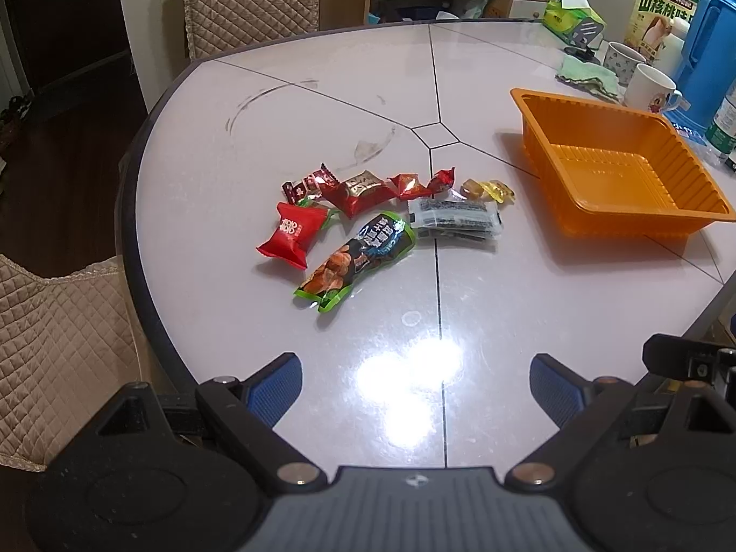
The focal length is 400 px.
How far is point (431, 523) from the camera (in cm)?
4.9
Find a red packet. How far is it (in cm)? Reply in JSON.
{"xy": [299, 225], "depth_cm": 33.8}
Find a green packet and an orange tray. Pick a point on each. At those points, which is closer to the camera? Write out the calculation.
Green packet: at (386, 237), depth ≈ 35.1 cm
Orange tray: at (616, 171), depth ≈ 49.7 cm
Comparison: 35.1 < 49.7
Answer: green packet
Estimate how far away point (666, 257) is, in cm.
41.8
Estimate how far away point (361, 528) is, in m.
0.05
